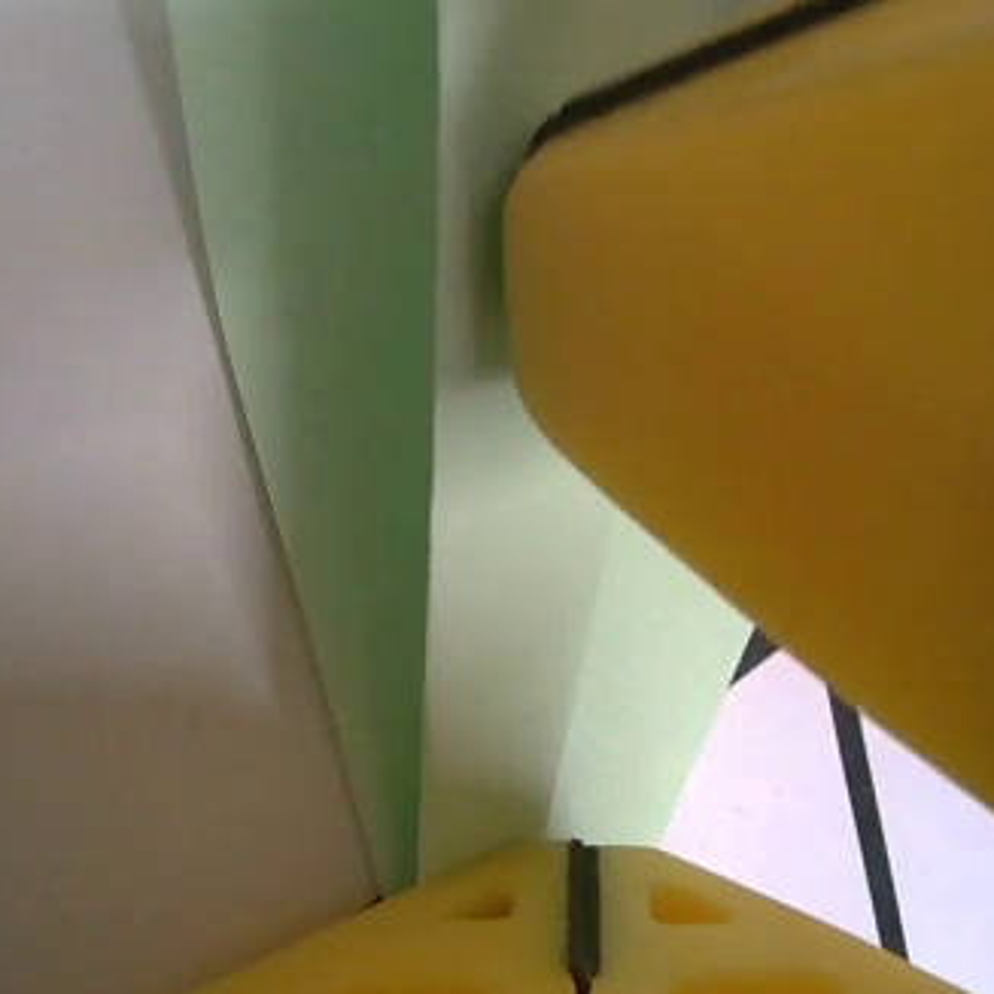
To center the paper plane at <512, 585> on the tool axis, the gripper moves 0.2 inches left and 1.0 inches up.
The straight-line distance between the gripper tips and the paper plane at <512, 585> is 1.1 inches.
